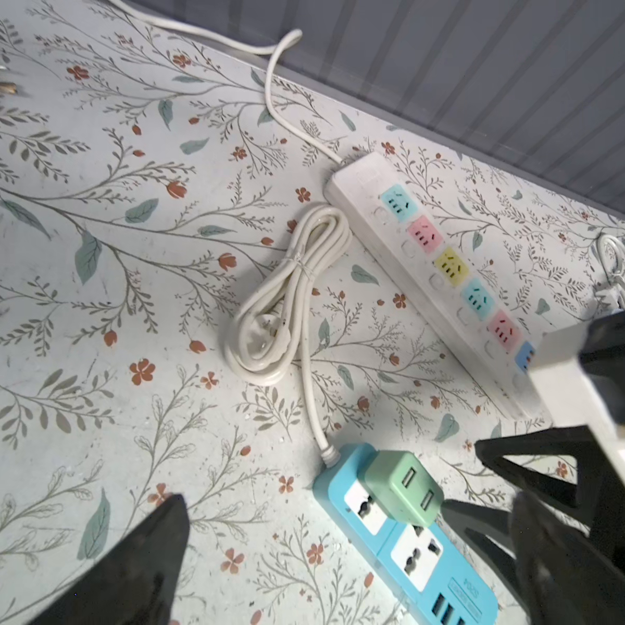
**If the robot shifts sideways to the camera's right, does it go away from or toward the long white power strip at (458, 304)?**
Toward

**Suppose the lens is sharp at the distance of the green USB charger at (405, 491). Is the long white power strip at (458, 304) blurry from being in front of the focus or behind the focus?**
Behind the focus

